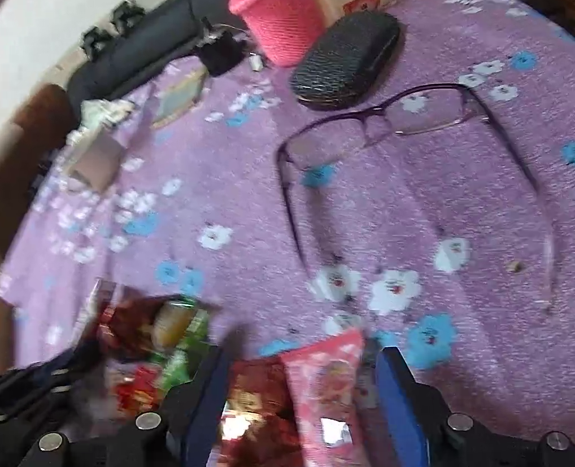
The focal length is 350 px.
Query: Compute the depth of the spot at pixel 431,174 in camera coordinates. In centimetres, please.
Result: roughly 19.6 centimetres
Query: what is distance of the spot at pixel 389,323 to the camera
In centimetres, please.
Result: roughly 15.8 centimetres
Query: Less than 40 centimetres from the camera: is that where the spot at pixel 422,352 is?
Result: yep
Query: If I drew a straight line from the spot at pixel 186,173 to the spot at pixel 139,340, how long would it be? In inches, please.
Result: roughly 6.9 inches
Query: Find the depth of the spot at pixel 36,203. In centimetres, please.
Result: roughly 57.9 centimetres
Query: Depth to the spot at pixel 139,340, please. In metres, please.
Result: roughly 0.201 metres
